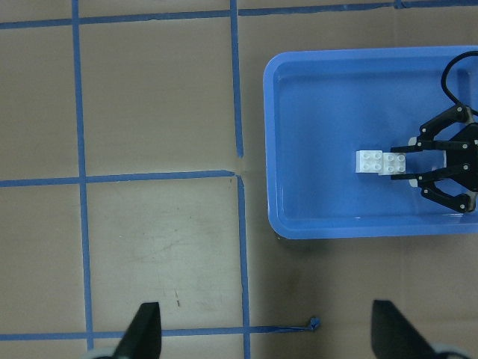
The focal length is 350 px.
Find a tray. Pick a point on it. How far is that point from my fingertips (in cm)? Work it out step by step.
Where the fingertips would meet: at (267, 304), depth ≈ 16.0 cm
Tray: at (336, 104), depth ≈ 51.9 cm
Forward = object depth - fingertip depth = 51.9 - 16.0 = 35.9 cm
Right of the fingertips ≈ 13.0 cm
Down from the fingertips ≈ -17.0 cm
Straight-line distance = √(forward² + right² + down²) = √(35.9² + 13.0² + (-17.0)²) = 41.8 cm
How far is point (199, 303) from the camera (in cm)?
52.9
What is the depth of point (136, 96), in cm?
52.7
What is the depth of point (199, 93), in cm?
52.5
